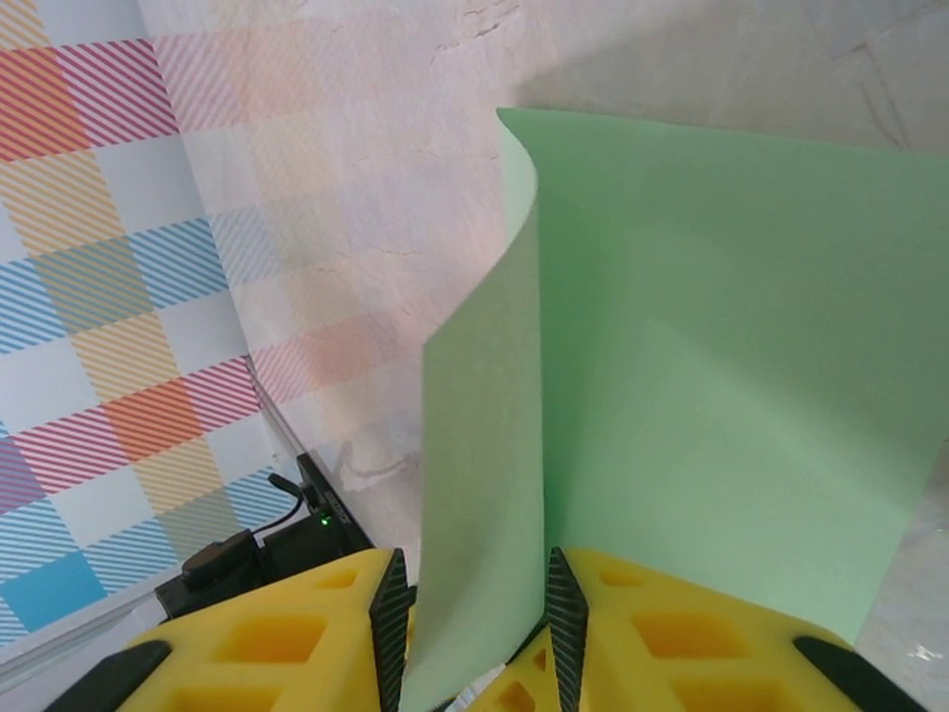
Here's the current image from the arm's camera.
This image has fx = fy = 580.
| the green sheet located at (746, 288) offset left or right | right 5 centimetres |
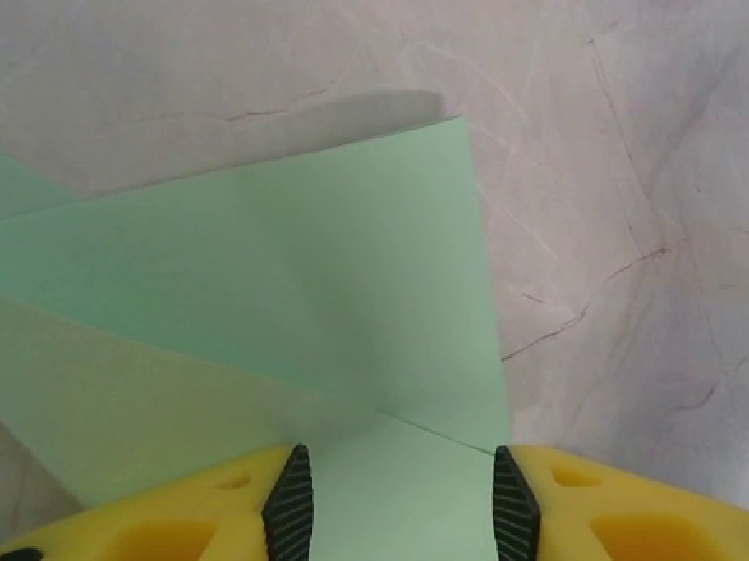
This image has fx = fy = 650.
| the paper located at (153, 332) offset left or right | left 3 centimetres |
